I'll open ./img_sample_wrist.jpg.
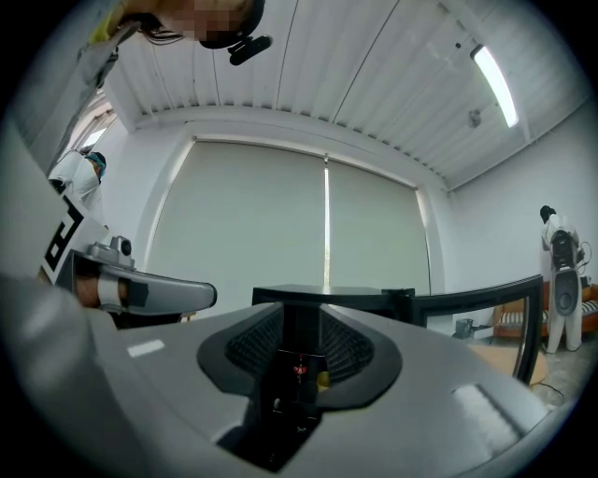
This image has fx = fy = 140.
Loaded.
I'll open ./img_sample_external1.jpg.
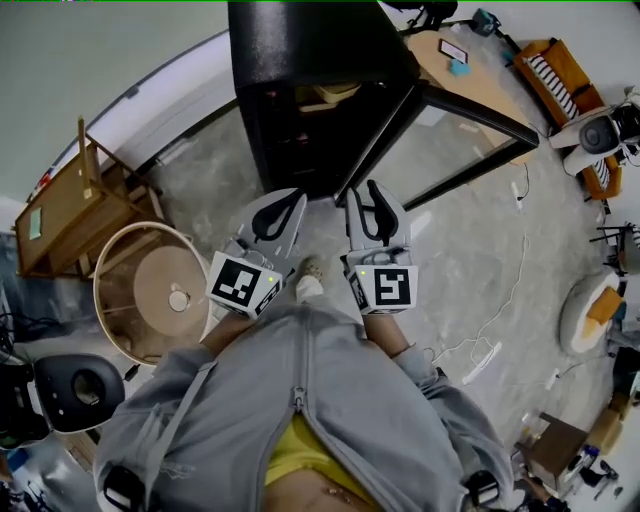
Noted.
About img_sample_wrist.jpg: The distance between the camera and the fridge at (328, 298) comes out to 1.0 feet.
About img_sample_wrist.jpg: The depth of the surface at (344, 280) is 4.4 feet.
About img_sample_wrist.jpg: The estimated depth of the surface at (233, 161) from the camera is 4.6 feet.
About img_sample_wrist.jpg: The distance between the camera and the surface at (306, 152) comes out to 5.3 feet.
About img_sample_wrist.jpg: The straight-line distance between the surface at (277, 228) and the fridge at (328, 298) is 3.5 feet.
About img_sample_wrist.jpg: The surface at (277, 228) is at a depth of 4.3 feet.
